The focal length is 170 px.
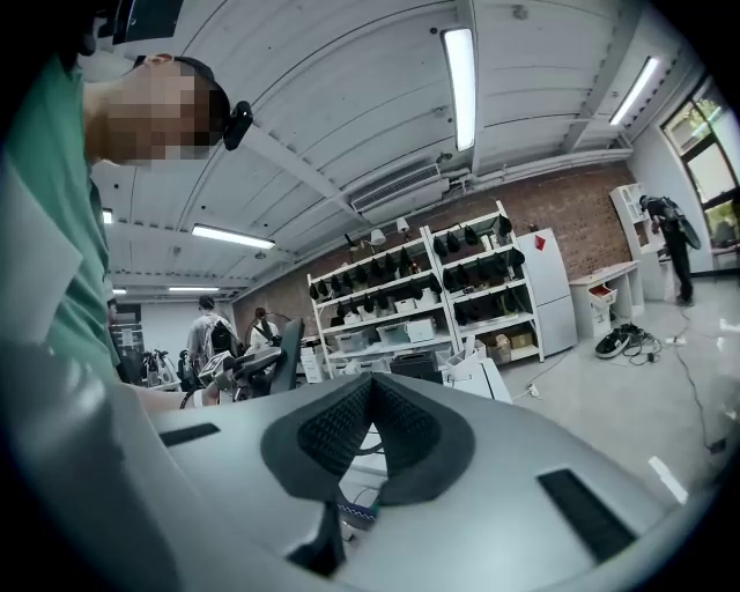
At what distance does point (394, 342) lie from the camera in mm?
2464

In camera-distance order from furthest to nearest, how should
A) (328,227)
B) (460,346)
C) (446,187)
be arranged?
1. (328,227)
2. (446,187)
3. (460,346)

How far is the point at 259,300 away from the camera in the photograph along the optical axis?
4.961 m

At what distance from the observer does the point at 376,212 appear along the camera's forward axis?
2735 mm

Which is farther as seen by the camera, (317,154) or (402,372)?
(317,154)

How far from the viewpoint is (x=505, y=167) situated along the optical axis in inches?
75.52

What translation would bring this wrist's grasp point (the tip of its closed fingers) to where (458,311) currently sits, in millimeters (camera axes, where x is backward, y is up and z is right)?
(-1905, -200, 1071)

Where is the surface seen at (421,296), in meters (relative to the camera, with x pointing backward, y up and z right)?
(-2.217, -0.072, 0.643)

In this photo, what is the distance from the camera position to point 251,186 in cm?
181.6

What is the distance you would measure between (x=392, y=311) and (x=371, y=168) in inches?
81.04

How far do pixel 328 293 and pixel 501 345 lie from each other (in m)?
2.788

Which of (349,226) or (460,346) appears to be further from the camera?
(349,226)

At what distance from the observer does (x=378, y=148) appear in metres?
1.808

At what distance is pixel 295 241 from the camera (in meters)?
3.651

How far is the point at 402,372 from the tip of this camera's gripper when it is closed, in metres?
0.792

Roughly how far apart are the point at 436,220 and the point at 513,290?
5.548 feet

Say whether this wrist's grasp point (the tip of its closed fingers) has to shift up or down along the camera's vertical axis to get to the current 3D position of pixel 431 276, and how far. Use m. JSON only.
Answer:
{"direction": "up", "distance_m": 0.230}

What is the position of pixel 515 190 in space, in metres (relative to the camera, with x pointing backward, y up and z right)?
(-2.226, 1.718, 2.436)

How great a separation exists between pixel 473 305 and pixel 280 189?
118.88 inches

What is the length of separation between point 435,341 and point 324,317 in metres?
2.435

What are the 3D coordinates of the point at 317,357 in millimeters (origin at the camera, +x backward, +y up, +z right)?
(-3404, -1387, -1130)

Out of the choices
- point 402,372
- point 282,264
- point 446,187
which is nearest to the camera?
point 402,372

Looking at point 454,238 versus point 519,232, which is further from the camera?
point 519,232

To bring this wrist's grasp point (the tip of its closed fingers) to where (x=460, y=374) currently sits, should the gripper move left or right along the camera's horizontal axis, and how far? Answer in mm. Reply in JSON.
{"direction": "right", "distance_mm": 393}

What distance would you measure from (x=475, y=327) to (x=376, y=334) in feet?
5.324

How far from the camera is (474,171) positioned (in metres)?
2.150

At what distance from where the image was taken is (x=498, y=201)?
1.799 meters
